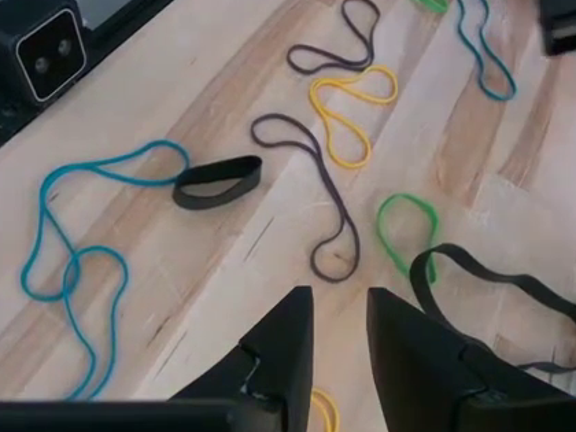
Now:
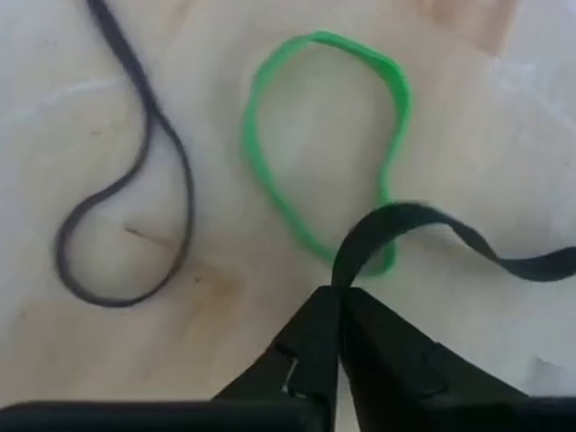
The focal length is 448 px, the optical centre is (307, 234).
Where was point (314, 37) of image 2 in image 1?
[402, 194]
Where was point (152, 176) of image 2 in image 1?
[343, 237]
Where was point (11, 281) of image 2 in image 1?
[295, 267]
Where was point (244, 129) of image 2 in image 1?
[376, 225]
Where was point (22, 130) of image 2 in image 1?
[300, 216]
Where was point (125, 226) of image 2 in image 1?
[334, 254]
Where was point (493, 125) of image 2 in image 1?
[471, 235]
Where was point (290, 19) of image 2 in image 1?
[391, 188]
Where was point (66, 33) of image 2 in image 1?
[314, 185]
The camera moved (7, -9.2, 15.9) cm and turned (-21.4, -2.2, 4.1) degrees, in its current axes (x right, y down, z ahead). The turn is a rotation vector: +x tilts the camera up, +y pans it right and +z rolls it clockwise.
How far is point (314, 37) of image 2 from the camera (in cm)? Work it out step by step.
Same point in image 1: (402, 194)
Lens distortion: small
With the camera's turn undone = (402, 194) rotated by (21.4, 2.2, -4.1) degrees = (423, 1)
Parallax in x = 423 - 314 = 109 px
Pixels from centre = 423 - 307 = 116 px
Depth = (focal length * move right - pixels from centre * move ahead) / parallax = (448 * 7 - 116 * 15.9) / 109 = (3136 - 1844.4) / 109 = 1291.6 / 109 = 11.8 cm
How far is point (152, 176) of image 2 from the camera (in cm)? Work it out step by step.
Same point in image 1: (343, 237)
Lens distortion: small
With the camera's turn undone = (343, 237) rotated by (21.4, 2.2, -4.1) degrees = (358, 58)
Parallax in x = 358 - 152 = 206 px
Pixels from centre = 358 - 307 = 51 px
Depth = (focal length * move right - pixels from centre * move ahead) / parallax = (448 * 7 - 51 * 15.9) / 206 = (3136 - 810.9) / 206 = 2325.1 / 206 = 11.3 cm
